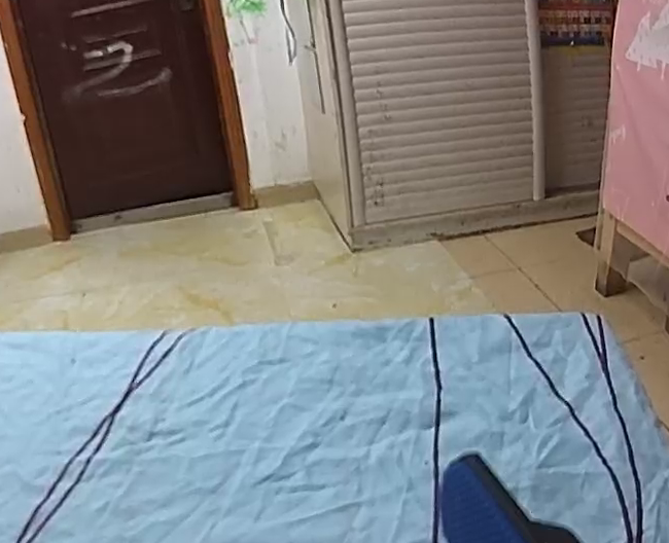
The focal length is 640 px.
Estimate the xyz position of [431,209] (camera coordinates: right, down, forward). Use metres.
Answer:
(0.352, -0.220, 2.250)

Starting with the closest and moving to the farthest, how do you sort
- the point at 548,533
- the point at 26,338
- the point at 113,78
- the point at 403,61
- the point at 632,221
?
the point at 548,533 → the point at 26,338 → the point at 632,221 → the point at 403,61 → the point at 113,78

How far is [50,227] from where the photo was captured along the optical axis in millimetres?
2550

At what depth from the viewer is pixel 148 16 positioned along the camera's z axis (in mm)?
2398

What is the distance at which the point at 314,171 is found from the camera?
2.59 meters

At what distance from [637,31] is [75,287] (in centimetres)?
201.4

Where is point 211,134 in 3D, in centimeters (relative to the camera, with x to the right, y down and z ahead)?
(-51.2, -59.1, 263.8)

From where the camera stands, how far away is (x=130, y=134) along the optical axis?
2.56 m

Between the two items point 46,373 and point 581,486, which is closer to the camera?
point 581,486

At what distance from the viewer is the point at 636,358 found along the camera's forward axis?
153.8cm

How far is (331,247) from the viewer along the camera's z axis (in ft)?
7.53

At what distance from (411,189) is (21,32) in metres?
1.68

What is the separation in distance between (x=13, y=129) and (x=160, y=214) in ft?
2.43

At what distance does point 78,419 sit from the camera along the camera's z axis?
307 mm

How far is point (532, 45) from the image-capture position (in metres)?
2.06

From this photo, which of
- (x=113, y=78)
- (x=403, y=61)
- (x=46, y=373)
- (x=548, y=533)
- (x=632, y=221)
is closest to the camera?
(x=548, y=533)

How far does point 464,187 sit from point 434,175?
128mm

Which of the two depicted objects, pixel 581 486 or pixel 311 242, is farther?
pixel 311 242

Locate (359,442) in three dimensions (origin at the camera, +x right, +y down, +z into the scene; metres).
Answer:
(0.013, 0.078, 0.284)

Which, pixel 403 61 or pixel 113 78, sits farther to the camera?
pixel 113 78

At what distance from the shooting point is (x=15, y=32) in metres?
2.19

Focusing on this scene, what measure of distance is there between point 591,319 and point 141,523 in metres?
0.28

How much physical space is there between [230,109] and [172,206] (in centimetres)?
50.6
